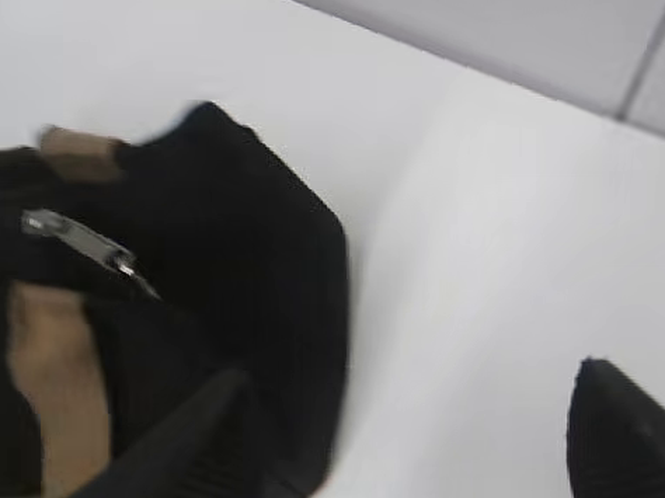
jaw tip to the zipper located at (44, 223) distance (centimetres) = 15.3
